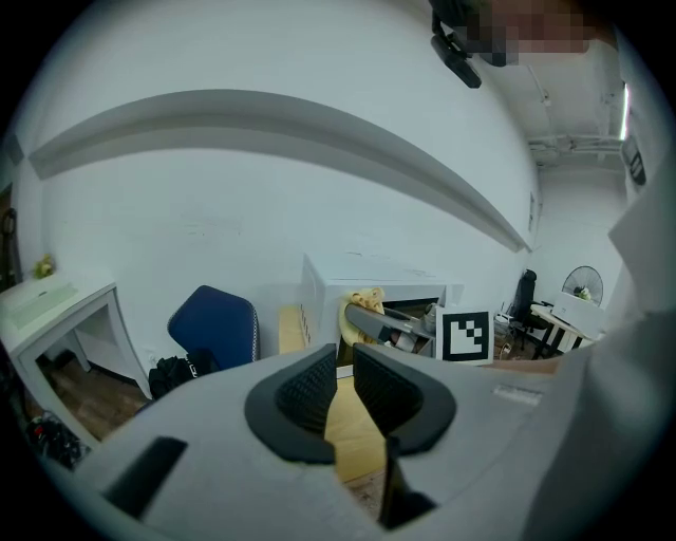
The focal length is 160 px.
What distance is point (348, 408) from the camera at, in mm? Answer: 271 mm.
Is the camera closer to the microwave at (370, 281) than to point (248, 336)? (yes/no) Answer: Yes.
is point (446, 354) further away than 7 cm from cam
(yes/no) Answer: Yes.
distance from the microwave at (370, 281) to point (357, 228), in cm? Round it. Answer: 44 cm.
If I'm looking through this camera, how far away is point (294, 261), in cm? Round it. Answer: 63 cm.
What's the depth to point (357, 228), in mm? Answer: 695 mm.
